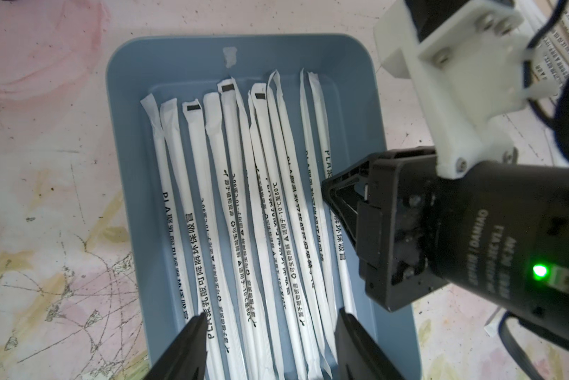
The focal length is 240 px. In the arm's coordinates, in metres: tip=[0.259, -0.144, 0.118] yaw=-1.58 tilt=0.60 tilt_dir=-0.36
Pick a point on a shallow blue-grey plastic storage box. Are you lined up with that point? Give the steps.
Shallow blue-grey plastic storage box: pixel (168, 67)
Where the gripper would land if lowered straight down: (246, 277)
Offset right in the image: about -0.059 m
Offset up in the image: about 0.143 m
Image right, in the arm's axes = (cos(yaw), sin(yaw)) = (cos(-1.58), sin(-1.58)) = (-0.009, -1.000)
Image up, in the arm's axes = (-sin(yaw), cos(yaw)) = (1.000, -0.009)
Move = offset right * image right + offset up * image up = -0.059 * (-0.009, -1.000) + 0.143 * (1.000, -0.009) = (0.144, 0.058) m
Target = tip + move = (0.259, -0.144) + (0.144, 0.058) = (0.403, -0.086) m
Distance to move = sqrt(0.144^2 + 0.058^2) = 0.155 m
Lined up (within 0.02 m)? 0.155 >= 0.02, so no
